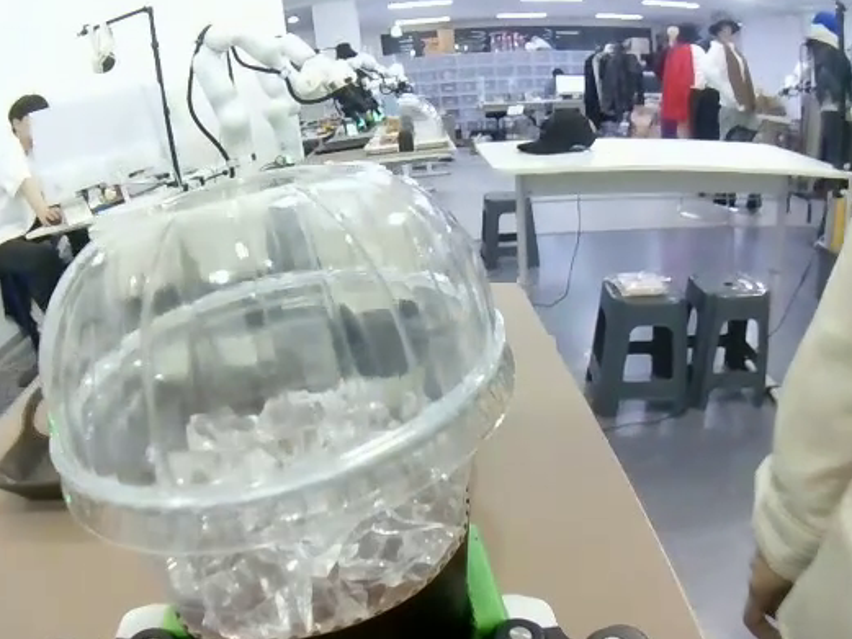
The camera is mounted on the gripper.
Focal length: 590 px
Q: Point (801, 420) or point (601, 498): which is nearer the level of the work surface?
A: Point (601, 498).
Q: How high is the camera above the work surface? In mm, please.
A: 258 millimetres.
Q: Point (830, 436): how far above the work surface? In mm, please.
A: 34 millimetres.
